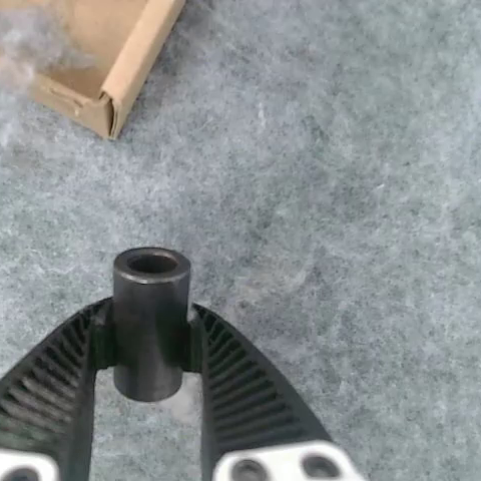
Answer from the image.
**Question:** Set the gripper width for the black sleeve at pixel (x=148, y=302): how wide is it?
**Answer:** I'd estimate 20 mm.

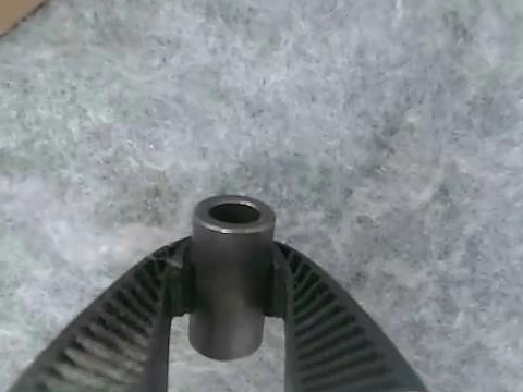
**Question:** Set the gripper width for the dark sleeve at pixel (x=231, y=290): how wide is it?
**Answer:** I'd estimate 17 mm.

